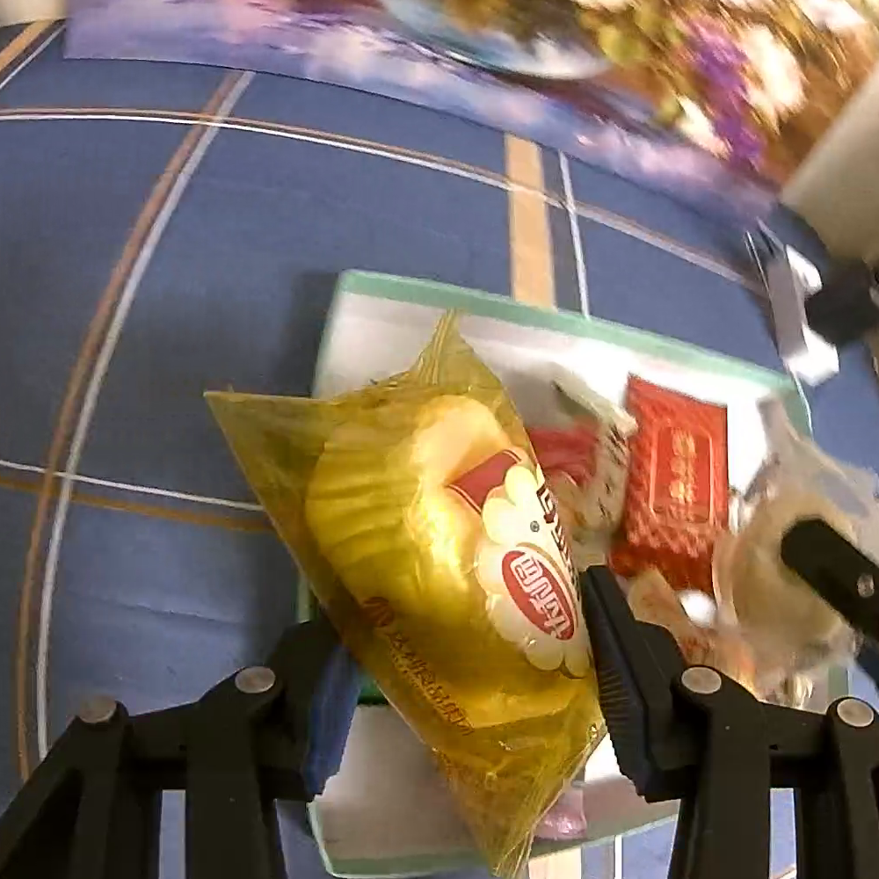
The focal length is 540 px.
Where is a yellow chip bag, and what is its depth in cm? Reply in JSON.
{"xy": [408, 497], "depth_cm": 8.6}
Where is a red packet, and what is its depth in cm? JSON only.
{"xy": [676, 497], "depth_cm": 23.8}
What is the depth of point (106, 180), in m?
0.219
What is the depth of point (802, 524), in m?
0.140
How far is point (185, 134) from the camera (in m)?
0.248
